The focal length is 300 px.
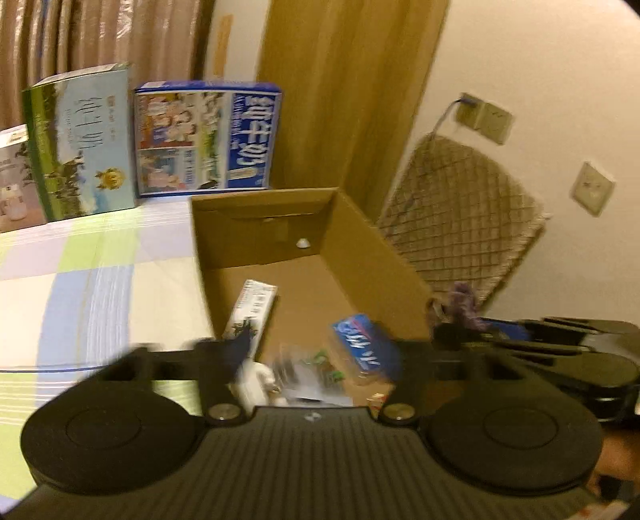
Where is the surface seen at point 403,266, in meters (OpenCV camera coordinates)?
(0.102, 0.014, 0.324)

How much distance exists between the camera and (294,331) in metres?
0.38

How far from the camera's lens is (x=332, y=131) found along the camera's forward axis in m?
0.73

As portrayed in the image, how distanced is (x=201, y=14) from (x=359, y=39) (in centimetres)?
87.8

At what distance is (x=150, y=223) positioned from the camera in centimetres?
48.6

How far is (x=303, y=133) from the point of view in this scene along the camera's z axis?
2.300ft

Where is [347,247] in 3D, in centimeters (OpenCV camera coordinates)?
(5.0, -1.1, 42.9)

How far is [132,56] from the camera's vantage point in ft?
2.95

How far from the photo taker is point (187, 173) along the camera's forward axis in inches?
21.41

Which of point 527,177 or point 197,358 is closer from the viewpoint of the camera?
point 197,358

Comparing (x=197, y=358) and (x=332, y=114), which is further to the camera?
(x=332, y=114)

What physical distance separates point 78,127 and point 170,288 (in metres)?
0.32

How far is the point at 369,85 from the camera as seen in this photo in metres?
0.68

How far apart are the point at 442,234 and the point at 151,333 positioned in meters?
0.69

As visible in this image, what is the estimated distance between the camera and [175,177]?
54.1 cm

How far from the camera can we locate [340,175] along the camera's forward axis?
2.769 ft

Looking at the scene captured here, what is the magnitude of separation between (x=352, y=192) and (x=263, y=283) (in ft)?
1.97

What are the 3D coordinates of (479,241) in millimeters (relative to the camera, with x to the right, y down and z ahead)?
(394, -31, 630)

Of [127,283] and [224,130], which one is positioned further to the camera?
[224,130]

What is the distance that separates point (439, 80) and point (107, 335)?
0.96 metres

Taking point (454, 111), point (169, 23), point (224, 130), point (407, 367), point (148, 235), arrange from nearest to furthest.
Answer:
point (407, 367), point (148, 235), point (224, 130), point (454, 111), point (169, 23)

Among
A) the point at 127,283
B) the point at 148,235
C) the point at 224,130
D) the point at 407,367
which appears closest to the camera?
the point at 407,367

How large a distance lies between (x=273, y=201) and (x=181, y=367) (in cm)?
33.2
